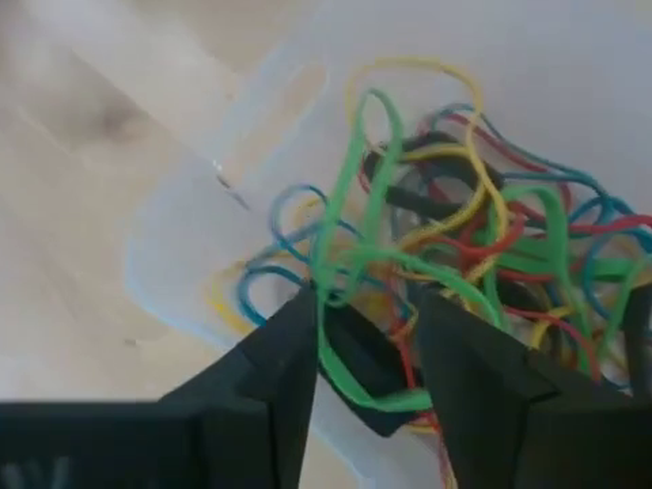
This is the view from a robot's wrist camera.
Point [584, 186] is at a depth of 174 millimeters.
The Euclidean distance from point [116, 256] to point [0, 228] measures 83 millimeters.
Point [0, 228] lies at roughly 252 millimeters from the camera.
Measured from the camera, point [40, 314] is 231 millimeters away.
